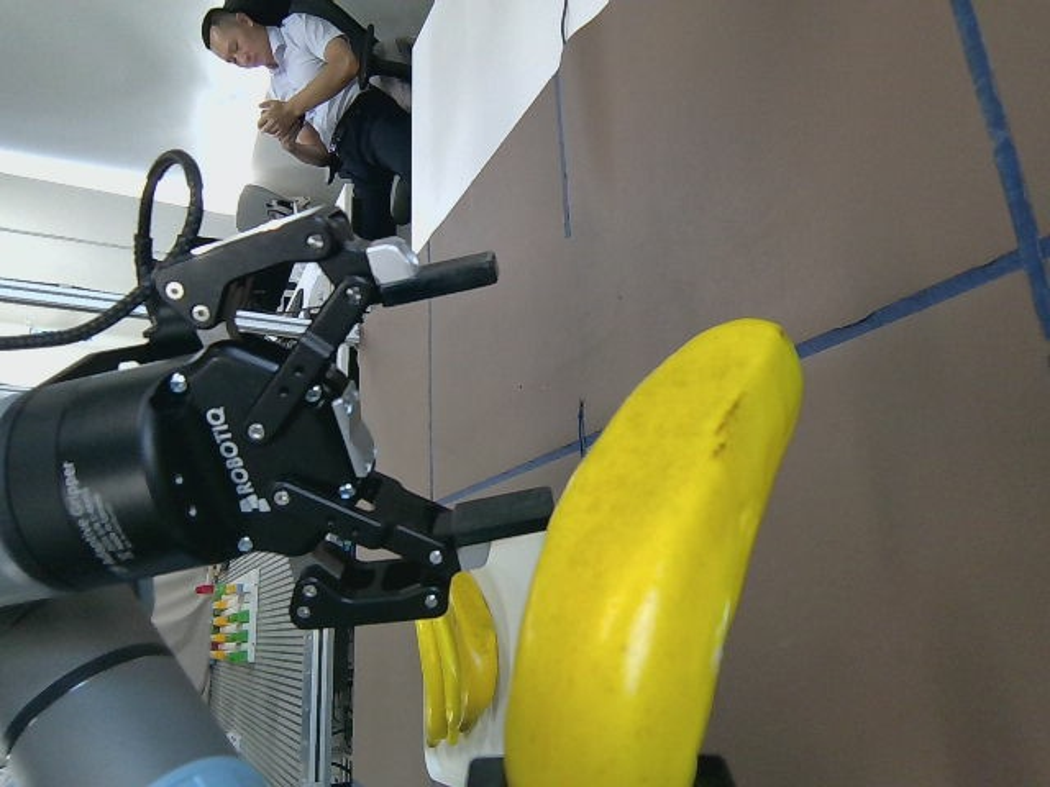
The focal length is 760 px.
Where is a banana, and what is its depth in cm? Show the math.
Location: (653, 523)
Opposite edges: (548, 527), (742, 583)
Span in pixels = √((742 − 548)² + (583 − 527)²) = 202 px
True span ≈ 3.9 cm
Distance = focal length × true span ÷ span in pixels = 760 × 3.9 ÷ 202 = 14.7 cm
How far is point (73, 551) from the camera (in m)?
0.24
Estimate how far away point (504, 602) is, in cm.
78.5
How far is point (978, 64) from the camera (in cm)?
37.2
